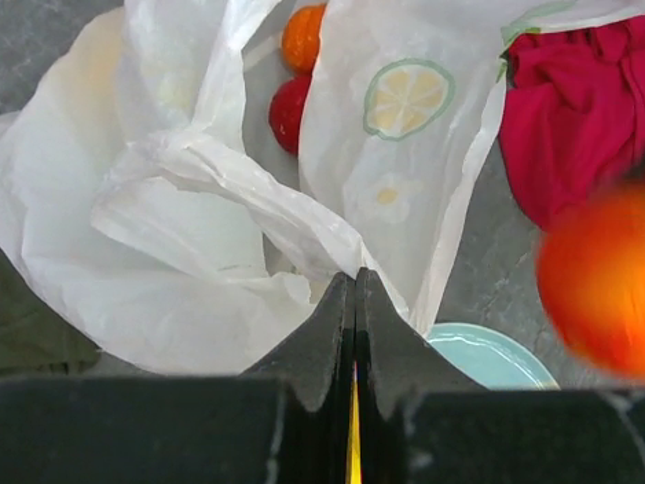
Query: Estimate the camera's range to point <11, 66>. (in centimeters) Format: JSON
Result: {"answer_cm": 42}
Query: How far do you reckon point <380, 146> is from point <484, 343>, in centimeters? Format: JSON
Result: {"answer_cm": 22}
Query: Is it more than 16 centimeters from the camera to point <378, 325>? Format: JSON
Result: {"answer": false}
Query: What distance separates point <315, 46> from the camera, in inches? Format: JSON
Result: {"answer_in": 16}
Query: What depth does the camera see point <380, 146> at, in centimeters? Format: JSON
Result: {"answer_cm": 28}
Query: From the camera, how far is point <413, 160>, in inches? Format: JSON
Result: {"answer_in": 10}
